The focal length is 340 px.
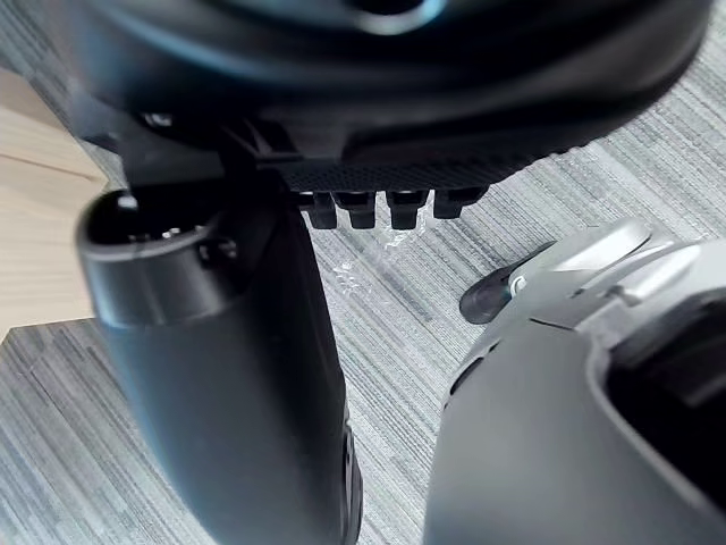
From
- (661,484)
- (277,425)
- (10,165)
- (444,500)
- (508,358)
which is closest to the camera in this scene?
(277,425)

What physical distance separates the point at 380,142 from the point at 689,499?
10.5 centimetres

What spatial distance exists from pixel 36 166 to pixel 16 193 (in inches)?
5.20

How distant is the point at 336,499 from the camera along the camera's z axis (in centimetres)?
7.4

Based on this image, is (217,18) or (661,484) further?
(661,484)

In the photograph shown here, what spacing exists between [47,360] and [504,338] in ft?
3.721

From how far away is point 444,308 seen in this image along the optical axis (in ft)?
1.962

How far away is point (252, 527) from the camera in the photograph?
6.4 cm

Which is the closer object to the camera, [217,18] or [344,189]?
[217,18]

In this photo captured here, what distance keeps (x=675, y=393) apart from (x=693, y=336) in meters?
0.025

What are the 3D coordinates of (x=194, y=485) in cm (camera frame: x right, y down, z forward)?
(-2.9, 3.5, 5.7)

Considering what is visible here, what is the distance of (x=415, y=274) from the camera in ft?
1.991

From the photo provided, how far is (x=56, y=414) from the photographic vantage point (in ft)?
2.824

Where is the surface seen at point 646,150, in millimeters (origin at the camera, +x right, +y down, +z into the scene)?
(416, -192, 513)

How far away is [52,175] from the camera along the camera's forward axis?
0.583 metres

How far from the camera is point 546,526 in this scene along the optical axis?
0.093m

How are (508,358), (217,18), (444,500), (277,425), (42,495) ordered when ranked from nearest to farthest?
(217,18) < (277,425) < (444,500) < (508,358) < (42,495)

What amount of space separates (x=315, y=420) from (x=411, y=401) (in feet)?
1.966

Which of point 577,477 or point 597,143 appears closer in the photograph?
point 577,477

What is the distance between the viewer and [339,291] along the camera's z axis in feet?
2.114

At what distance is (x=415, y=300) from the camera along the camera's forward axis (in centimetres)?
61.0

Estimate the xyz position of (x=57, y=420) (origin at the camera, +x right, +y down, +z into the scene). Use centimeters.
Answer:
(-80.0, 36.6, 86.1)

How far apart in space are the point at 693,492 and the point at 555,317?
4.28 inches
